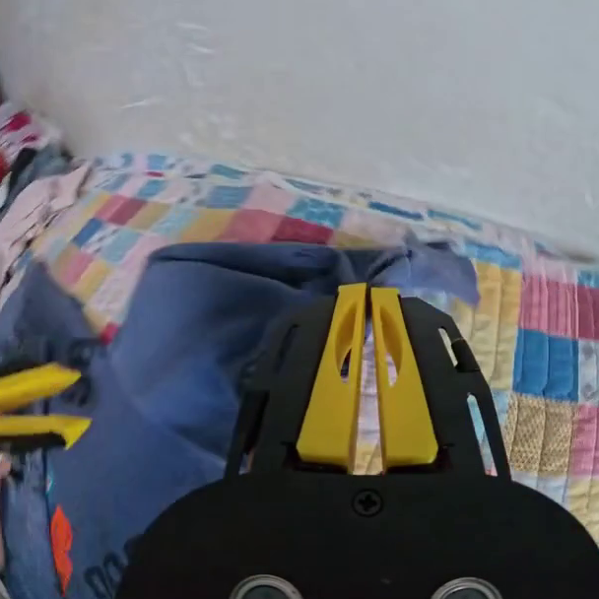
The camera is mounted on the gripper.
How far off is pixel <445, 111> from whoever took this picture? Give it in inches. around 8.2 inches
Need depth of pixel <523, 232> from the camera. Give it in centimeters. around 25.1 centimeters
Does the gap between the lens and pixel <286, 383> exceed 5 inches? no
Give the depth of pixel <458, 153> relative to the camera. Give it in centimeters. around 23.5 centimeters
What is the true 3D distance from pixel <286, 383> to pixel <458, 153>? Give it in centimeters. around 29.3 centimeters
